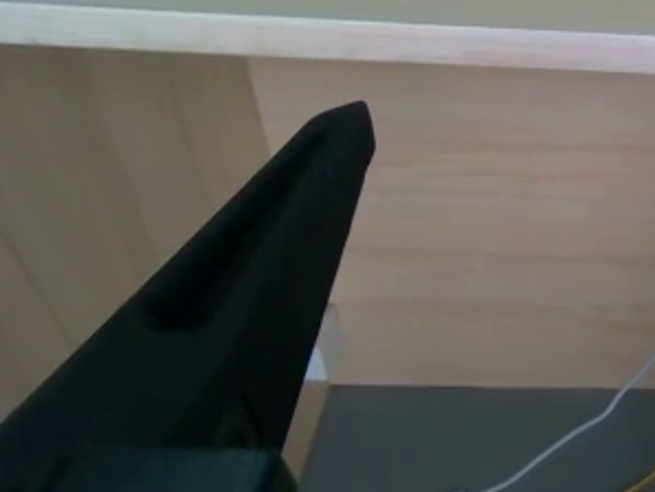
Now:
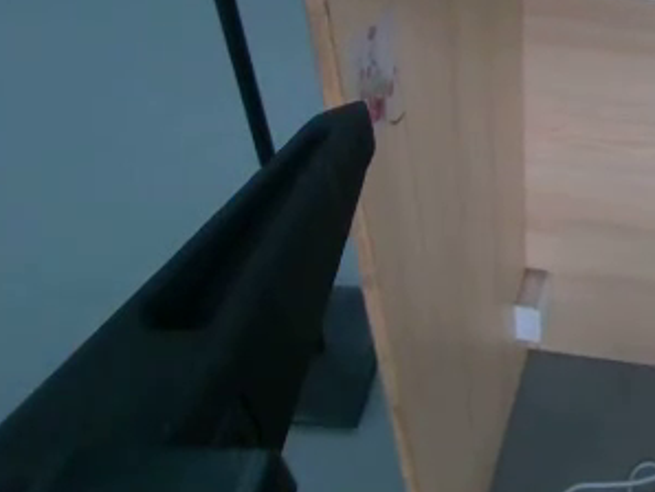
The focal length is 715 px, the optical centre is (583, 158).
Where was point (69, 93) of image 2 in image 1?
out of view
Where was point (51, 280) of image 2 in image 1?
out of view
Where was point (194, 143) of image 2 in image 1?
out of view
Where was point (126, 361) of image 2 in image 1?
on the gripper
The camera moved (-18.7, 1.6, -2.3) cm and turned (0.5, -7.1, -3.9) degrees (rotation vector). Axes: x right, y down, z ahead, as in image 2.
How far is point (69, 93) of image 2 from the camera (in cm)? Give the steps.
Same point in image 1: out of view, so can't triangulate
Depth by eye ≈ 179.9 cm
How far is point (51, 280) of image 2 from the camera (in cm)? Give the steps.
Same point in image 1: out of view, so can't triangulate
Depth by eye ≈ 142.4 cm
